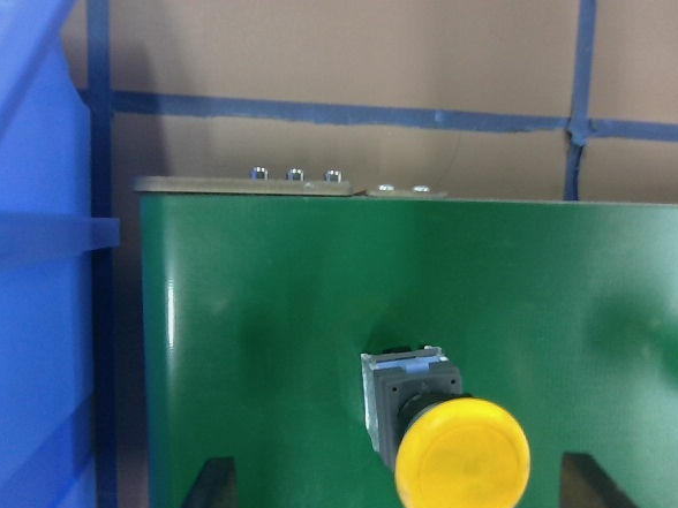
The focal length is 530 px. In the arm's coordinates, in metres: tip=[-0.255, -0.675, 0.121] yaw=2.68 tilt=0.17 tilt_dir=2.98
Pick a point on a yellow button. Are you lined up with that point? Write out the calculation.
Yellow button: at (461, 464)
Where the gripper would land: (393, 470)
Offset right in the picture: about 0.017 m
Offset up in the picture: about 0.004 m
Picture right, in the arm's axes = (cos(yaw), sin(yaw)) = (cos(2.68), sin(2.68)) = (-0.895, 0.445)
Picture up, in the arm's axes = (-sin(yaw), cos(yaw)) = (-0.445, -0.895)
Move = offset right * picture right + offset up * picture up = 0.017 * (-0.895, 0.445) + 0.004 * (-0.445, -0.895) = (-0.017, 0.004) m
New position = tip + move = (-0.255, -0.675) + (-0.017, 0.004) = (-0.272, -0.671) m
Length of the move = sqrt((-0.017)^2 + 0.004^2) = 0.017 m
Lined up (within 0.02 m)? 0.017 < 0.02, so yes
